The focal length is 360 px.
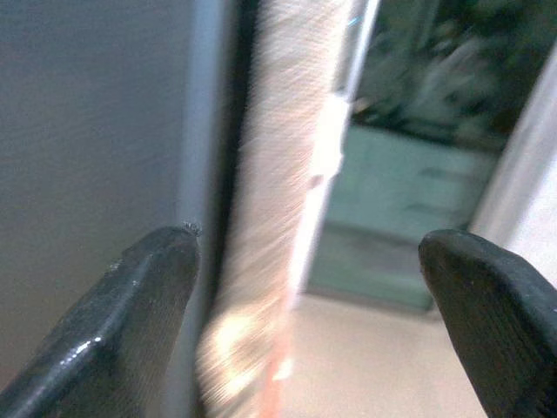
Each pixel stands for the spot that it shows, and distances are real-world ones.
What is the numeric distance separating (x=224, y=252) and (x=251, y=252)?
12mm

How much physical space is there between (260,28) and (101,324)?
10.0cm

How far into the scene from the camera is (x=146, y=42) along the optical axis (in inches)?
4.46

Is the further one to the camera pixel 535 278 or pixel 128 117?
pixel 128 117

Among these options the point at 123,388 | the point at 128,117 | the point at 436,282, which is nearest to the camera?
the point at 123,388

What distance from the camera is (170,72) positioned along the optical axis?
0.117 m

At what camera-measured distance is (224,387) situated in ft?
0.520

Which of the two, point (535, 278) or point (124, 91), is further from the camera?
point (124, 91)

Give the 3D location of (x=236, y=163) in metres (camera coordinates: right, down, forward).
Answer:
(-0.019, -0.019, 0.132)

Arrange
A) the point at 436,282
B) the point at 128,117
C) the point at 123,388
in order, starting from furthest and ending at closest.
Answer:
the point at 128,117 → the point at 436,282 → the point at 123,388

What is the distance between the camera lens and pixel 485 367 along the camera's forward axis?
71 millimetres

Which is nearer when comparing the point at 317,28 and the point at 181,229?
the point at 181,229

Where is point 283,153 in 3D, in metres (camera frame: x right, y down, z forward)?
(-0.001, -0.024, 0.140)

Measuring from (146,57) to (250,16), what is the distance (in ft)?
0.120

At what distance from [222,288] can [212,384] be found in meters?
0.045

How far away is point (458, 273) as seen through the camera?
8.1 cm

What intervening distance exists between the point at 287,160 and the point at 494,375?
3.93 inches

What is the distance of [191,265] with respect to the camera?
3.67 inches

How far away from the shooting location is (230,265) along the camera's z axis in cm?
14.9

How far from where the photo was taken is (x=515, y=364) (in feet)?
0.205

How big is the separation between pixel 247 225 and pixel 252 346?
0.065 meters

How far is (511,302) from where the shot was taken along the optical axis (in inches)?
2.51

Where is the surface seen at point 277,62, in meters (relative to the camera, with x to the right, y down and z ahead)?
(-0.003, -0.053, 0.122)
